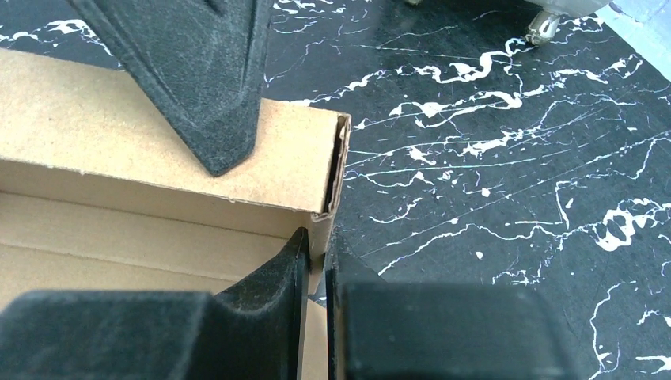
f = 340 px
Q1. Estimate how far from the lens pixel (x=127, y=127) is. Roughly is fine.
A1. 4 in

Q2. What's the depth of pixel (x=445, y=185) in this frame? Roughly is fine.
A2. 10 in

Q3. What depth would a depth sensor at the camera report for pixel (x=111, y=112)? Roughly is fine.
A3. 4 in

Q4. Camera-to-pixel (x=235, y=41) range? Roughly is fine.
A4. 3 in

Q5. Which is the closer of the two, pixel (x=54, y=118) or pixel (x=324, y=37)?
A5. Pixel (x=54, y=118)

